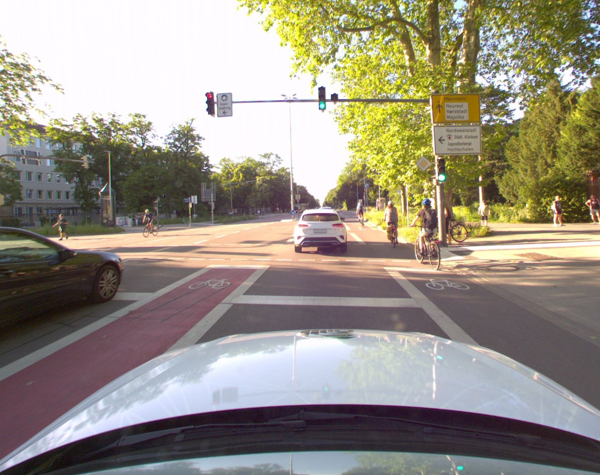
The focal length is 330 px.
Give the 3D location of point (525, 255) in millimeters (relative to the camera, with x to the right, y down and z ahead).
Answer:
(6130, 485, 8588)

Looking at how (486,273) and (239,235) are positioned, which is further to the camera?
(239,235)

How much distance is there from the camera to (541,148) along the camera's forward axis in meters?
34.4

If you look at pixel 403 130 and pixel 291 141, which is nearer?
pixel 403 130

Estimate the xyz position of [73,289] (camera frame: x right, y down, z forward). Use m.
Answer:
(-3.43, 0.76, 5.37)

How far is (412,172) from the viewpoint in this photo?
1239 centimetres

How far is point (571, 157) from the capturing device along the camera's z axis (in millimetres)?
23905

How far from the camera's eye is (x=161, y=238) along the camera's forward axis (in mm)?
20865

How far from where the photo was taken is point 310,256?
10537 millimetres

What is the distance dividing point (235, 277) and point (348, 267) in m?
2.80

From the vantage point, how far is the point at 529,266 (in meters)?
7.24

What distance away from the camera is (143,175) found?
2124 inches

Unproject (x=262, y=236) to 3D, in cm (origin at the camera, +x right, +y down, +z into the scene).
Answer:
(-197, -9, 1800)

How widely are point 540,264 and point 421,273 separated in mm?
2736

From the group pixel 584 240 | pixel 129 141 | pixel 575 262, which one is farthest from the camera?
pixel 129 141

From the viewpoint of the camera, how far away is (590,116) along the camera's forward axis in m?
22.6

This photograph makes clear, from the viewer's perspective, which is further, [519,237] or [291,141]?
[291,141]

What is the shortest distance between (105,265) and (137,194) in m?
49.5

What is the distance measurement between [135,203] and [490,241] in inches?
1961

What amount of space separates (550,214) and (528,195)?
1.75m

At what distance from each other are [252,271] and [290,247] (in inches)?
172

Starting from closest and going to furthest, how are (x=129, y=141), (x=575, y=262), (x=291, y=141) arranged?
1. (x=575, y=262)
2. (x=291, y=141)
3. (x=129, y=141)

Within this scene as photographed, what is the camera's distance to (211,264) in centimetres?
958
